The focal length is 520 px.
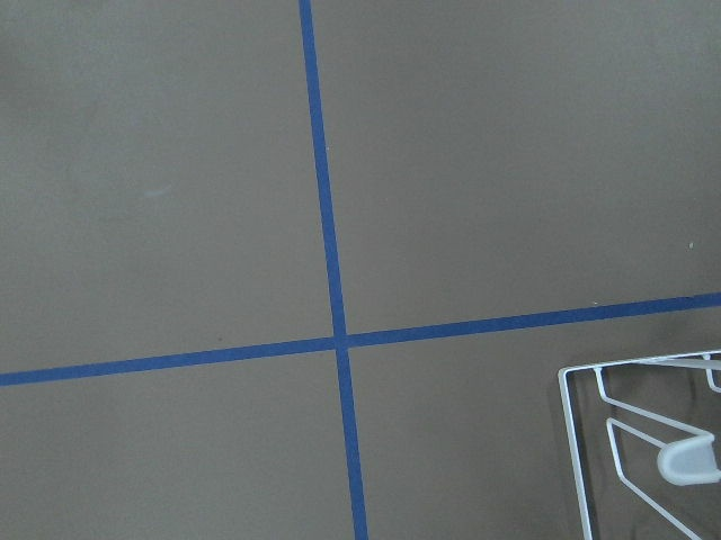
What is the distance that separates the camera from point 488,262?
1.358 ft

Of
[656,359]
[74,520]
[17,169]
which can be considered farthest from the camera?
[17,169]

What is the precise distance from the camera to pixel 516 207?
418mm

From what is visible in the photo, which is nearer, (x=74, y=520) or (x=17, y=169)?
(x=74, y=520)

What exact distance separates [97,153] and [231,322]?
19.3 cm

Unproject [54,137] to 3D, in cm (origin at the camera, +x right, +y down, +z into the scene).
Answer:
(-27.0, -11.9, 46.0)

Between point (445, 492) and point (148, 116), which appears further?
point (148, 116)

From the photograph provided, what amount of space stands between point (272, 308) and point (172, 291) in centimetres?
8.5

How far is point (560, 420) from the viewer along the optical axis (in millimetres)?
394

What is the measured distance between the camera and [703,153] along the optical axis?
1.346 feet

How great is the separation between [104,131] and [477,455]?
0.413m

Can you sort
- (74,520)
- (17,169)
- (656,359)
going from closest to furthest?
(656,359) < (74,520) < (17,169)

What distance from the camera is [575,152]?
419 mm

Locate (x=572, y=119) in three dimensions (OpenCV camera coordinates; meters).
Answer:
(0.172, -0.124, 0.423)

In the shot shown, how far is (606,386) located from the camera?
39.2 cm

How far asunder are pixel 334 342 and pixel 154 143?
0.232 meters

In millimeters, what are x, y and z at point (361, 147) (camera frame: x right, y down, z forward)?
(0, -104, 435)

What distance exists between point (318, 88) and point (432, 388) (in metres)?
0.267

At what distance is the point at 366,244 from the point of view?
1.392ft

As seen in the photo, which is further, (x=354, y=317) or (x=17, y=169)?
(x=17, y=169)

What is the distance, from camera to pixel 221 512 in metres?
0.406

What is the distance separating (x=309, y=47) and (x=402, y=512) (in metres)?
0.388

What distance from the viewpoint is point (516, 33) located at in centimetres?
43.7
